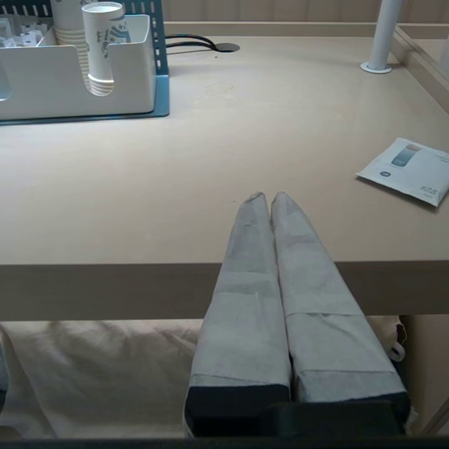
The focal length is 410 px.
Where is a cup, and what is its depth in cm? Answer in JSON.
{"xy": [105, 27], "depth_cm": 52.4}
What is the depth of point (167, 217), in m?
0.428
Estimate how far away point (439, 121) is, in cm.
59.6
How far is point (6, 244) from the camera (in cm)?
39.8
